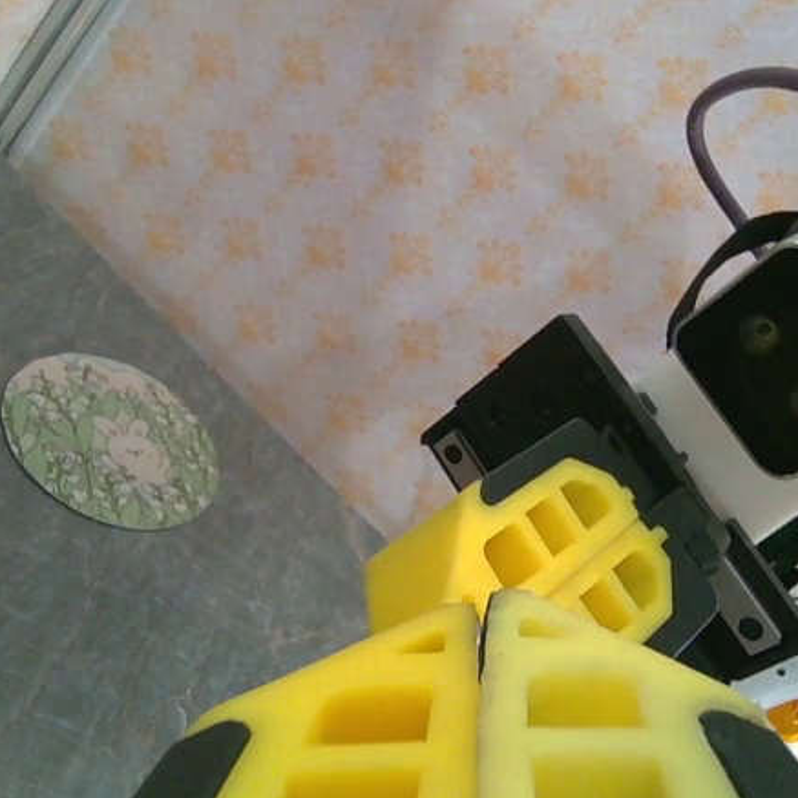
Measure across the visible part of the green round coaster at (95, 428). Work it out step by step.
Real size ≈ 17.9 cm
Edge pixels: (5, 389), (214, 494)
Size in pixels = √((214 - 5)² + (494 - 389)²) = 234 px
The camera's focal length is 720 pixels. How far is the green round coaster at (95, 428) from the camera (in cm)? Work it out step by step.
Depth = focal length × real size / size in pixels = 720 × 17.9 / 234 = 55.1 cm
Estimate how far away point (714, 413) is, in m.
0.18
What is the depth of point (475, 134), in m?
0.72
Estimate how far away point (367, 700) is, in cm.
7.2
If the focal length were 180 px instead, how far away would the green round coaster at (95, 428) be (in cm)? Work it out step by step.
Depth = focal length × real size / size in pixels = 180 × 17.9 / 234 = 13.8 cm
